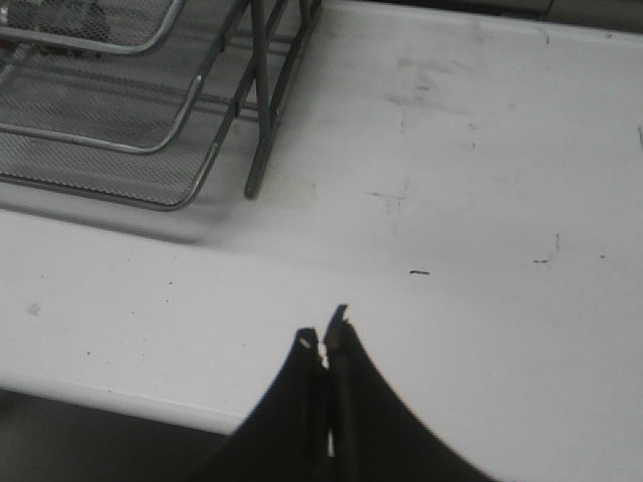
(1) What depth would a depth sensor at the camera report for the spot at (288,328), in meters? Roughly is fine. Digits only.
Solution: 0.36
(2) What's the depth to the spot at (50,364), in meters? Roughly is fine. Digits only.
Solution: 0.34
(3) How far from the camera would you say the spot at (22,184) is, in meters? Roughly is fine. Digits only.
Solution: 0.38
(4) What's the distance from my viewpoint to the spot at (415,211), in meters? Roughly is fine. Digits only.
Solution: 0.42
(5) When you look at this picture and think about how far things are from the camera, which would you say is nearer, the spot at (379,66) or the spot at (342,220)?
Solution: spot at (342,220)
